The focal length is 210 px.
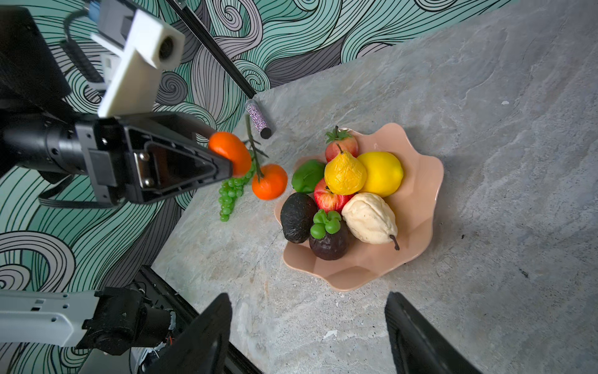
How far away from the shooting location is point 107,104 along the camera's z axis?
166 millimetres

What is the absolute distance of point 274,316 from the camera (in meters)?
0.343

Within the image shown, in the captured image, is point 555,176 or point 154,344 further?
point 154,344

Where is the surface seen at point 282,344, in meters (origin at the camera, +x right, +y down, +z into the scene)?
(-0.037, 0.224, 0.314)

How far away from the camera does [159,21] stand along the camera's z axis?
15.9cm

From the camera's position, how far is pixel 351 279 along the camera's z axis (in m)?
0.250

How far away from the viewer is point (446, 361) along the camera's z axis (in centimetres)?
6.2

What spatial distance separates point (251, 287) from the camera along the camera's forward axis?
1.303 feet

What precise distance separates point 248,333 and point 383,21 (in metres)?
0.717

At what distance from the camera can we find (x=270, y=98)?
0.799 metres

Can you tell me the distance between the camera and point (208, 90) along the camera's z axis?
81.3 centimetres

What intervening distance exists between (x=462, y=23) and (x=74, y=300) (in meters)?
0.870

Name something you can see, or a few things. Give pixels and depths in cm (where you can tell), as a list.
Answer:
- fruit bowl [355,278]: 24.9 cm
- mangosteen [329,242]: 27.8 cm
- apple [329,198]: 31.4 cm
- twin oranges [270,181]: 23.0 cm
- strawberry [343,145]
- table [485,130]: 31.4 cm

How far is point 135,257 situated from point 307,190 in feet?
2.131

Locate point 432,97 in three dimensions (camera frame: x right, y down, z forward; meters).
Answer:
(0.234, -0.153, 0.395)

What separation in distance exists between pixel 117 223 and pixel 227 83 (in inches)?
23.73

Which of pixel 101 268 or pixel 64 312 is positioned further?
pixel 101 268

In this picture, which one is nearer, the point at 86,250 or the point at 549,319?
the point at 549,319
